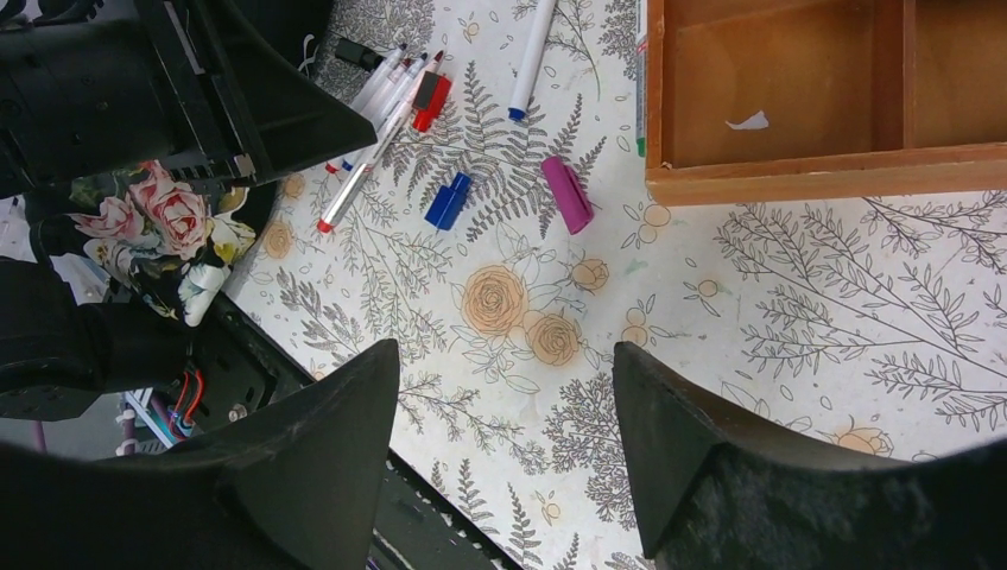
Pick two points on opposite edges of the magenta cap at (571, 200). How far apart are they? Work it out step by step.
Real size ≈ 4.2 cm
Edges: (551, 156), (584, 227)
Apparent size = sqrt((584 - 551)^2 + (227 - 156)^2) = 78 px
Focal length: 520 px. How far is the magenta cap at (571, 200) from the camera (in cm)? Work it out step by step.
Distance = focal length * real size / apparent size = 520 * 4.2 / 78 = 28.0 cm
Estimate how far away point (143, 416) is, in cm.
42.1
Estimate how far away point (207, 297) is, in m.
0.349
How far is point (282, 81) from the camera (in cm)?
25.2
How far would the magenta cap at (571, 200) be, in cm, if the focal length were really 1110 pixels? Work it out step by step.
Distance = focal length * real size / apparent size = 1110 * 4.2 / 78 = 59.8 cm
